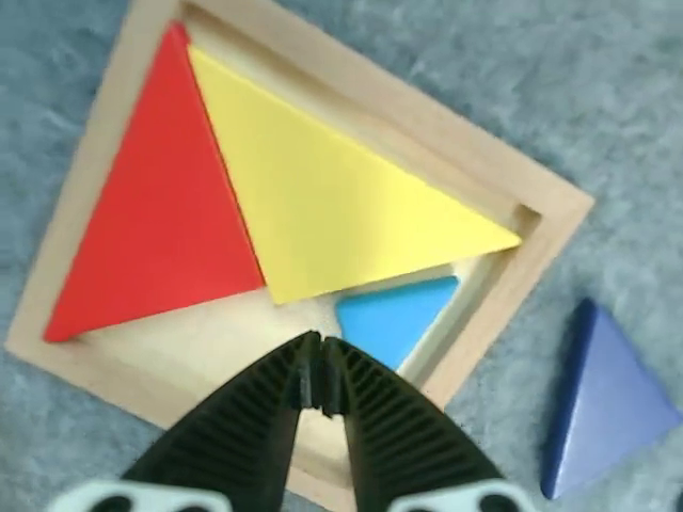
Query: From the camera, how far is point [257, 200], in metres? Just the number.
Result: 0.124
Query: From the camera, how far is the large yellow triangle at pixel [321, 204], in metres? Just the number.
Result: 0.123
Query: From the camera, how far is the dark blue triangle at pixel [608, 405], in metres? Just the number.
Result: 0.138
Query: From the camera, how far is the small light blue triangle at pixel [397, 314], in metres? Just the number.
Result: 0.134
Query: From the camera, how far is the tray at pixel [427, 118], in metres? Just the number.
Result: 0.118
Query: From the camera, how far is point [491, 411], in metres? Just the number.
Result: 0.151
